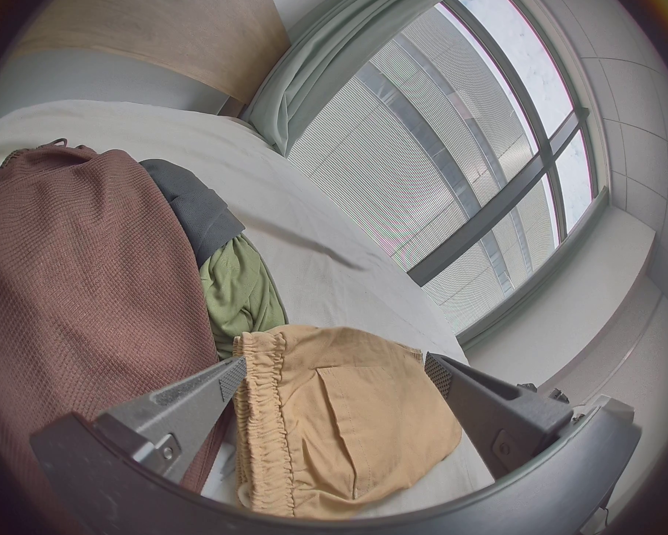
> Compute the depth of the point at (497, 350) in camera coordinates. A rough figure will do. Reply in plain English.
From where the picture was taken, the point at (497, 350) is about 55 in away.
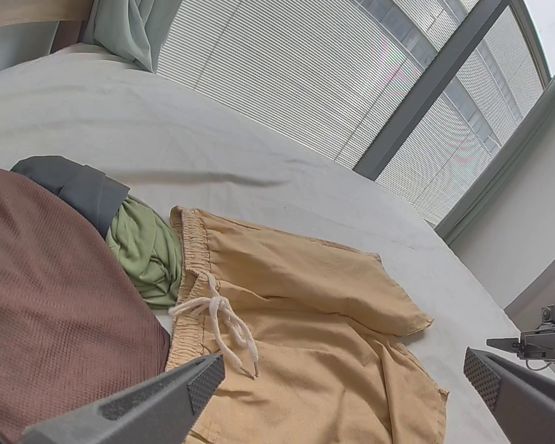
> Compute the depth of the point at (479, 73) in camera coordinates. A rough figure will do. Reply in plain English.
From where the picture was taken, the point at (479, 73) is about 45 in away.
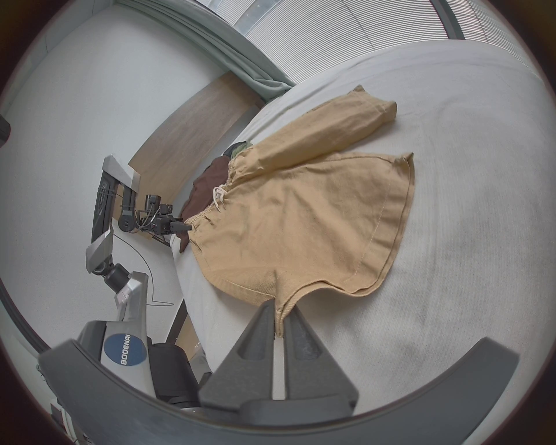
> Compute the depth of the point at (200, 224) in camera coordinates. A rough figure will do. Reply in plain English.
From where the picture was taken, the point at (200, 224) is about 16 in away.
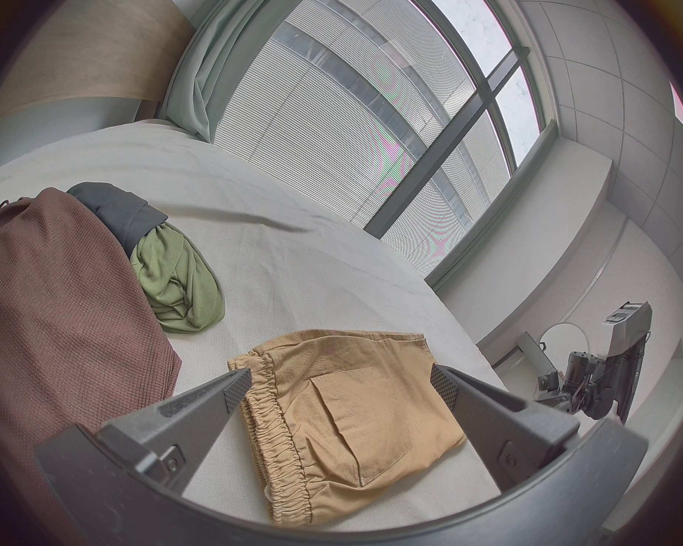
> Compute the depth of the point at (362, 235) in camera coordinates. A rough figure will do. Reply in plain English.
From where the picture was taken, the point at (362, 235) is about 46 in away.
